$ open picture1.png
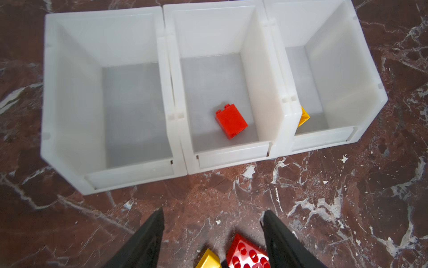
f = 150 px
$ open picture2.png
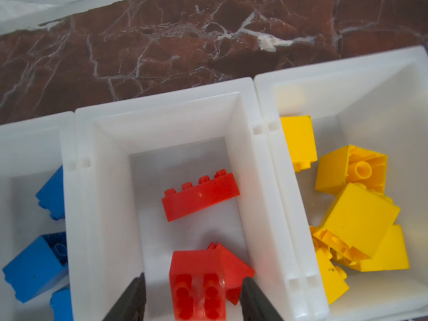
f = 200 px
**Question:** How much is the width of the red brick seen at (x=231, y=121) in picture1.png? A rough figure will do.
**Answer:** Maybe 0.03 m.

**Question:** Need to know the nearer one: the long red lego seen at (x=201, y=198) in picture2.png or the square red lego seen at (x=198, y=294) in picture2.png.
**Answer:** That would be the square red lego.

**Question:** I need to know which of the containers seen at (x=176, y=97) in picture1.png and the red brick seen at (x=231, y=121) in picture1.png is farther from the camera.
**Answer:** The red brick, I'd say.

